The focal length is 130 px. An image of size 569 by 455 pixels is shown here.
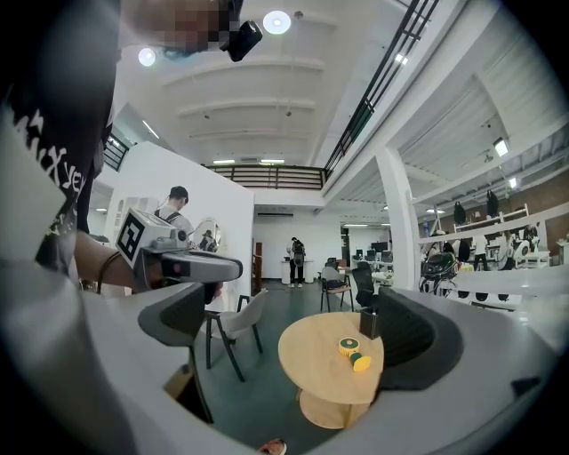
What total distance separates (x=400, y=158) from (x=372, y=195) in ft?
7.704

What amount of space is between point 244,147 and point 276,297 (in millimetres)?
6781

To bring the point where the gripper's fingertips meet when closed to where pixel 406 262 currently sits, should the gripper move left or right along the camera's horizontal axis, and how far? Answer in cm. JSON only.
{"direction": "right", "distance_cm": 128.2}

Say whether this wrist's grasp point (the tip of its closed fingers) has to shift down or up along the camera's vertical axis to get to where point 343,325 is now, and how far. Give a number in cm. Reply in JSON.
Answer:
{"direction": "down", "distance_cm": 46.9}

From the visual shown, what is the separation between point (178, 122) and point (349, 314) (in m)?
7.754

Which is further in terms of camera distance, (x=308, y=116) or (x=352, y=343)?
(x=308, y=116)

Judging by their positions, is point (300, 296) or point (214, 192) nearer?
point (214, 192)

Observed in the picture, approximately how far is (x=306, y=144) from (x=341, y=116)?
7.523 ft

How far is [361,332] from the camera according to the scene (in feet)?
1.552

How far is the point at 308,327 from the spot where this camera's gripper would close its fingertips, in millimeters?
677

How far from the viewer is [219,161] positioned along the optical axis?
22.428 feet

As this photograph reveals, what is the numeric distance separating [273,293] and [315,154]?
17.399 ft

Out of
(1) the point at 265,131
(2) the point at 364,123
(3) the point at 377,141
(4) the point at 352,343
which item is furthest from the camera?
(1) the point at 265,131

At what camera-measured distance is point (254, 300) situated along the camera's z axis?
896 millimetres

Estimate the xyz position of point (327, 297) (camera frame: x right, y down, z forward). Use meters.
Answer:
(0.683, 1.209, 2.014)

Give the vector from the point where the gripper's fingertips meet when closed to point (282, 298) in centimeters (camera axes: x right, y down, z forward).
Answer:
(-8.3, 171.2, 286.5)

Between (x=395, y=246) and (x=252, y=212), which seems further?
(x=252, y=212)

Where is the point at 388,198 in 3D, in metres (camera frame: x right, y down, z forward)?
(1.261, -0.310, 1.412)

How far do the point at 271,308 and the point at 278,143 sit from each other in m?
6.599

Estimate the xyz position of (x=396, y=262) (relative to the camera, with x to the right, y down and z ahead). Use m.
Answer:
(1.261, 0.441, 1.255)

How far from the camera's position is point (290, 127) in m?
5.020

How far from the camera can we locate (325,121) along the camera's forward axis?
3530 millimetres

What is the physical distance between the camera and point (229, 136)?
17.623 feet

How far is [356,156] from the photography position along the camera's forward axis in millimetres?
2034

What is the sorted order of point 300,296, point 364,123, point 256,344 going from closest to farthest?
point 256,344 < point 364,123 < point 300,296

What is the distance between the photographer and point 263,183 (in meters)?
3.984

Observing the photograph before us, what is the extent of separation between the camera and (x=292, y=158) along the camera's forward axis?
22.545ft
